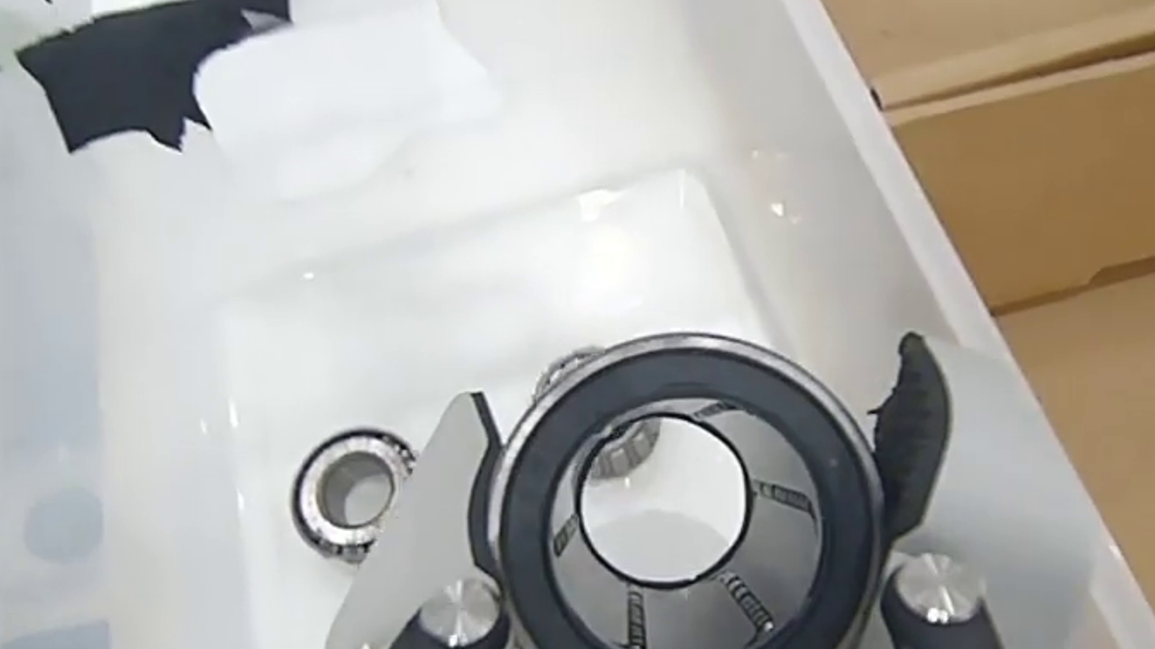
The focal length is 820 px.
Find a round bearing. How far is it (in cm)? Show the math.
Pixel: (354, 476)
Edges: (315, 547), (376, 429)
Size in pixels = √((376 - 315)² + (547 - 429)²) = 133 px
Physical size ≈ 3.5 cm
Depth = focal length · physical size / size in pixels = 820 · 3.5 / 133 = 21.6 cm
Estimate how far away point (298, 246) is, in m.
0.263
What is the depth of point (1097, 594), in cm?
12.9
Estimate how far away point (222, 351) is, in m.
0.260
